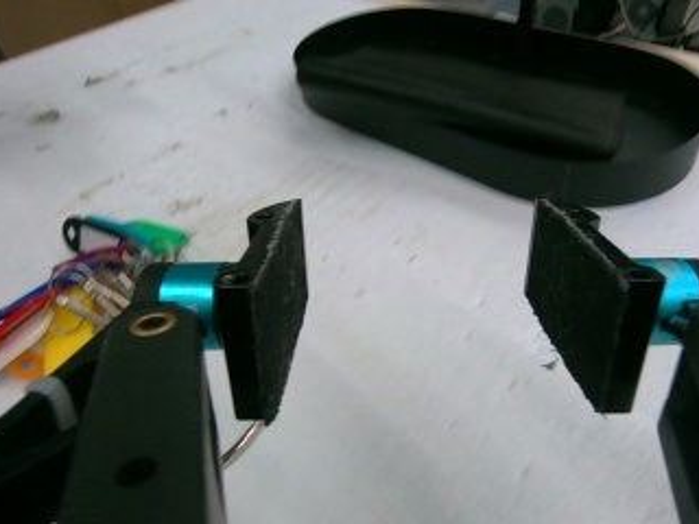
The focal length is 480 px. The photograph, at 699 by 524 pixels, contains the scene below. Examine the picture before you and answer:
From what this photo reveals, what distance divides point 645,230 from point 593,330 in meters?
0.181

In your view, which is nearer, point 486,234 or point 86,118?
point 486,234

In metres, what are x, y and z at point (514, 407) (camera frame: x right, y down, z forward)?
(0.062, 0.054, 0.174)

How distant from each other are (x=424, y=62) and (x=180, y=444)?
15.62 inches

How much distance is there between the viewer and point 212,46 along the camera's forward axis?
1.580ft

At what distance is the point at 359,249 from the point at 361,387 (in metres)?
0.079

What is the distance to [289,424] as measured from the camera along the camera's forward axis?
0.183 m

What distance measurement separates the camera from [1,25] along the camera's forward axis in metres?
1.495

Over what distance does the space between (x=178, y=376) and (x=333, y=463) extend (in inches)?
4.80

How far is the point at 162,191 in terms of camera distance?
30.9cm

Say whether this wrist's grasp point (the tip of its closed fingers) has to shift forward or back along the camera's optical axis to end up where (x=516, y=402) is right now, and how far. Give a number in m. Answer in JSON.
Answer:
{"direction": "forward", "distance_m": 0.063}

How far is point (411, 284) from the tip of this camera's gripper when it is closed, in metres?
0.113

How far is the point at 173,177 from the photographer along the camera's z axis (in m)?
0.318

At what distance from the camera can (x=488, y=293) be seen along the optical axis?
213 millimetres

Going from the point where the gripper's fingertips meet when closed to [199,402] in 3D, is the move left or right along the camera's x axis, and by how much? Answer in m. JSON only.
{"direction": "left", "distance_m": 0.034}

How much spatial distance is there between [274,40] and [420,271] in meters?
0.351

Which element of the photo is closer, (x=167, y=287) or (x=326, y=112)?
(x=167, y=287)

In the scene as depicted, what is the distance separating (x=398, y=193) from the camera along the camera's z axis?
274 mm

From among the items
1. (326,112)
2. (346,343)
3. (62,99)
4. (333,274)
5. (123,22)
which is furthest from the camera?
(123,22)

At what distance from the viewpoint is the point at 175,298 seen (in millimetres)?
86

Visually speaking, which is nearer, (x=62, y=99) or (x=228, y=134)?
(x=228, y=134)

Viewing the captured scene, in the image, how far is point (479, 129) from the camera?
252mm

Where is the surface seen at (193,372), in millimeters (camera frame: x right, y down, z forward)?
(-21, 15, 64)

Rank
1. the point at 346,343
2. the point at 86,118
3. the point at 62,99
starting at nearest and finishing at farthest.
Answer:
the point at 346,343
the point at 86,118
the point at 62,99

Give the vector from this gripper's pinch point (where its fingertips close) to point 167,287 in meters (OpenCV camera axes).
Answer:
(-0.049, -0.002, -0.024)

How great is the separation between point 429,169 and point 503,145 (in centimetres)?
5.4

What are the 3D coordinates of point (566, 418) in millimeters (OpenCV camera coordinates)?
(79, 57, 168)
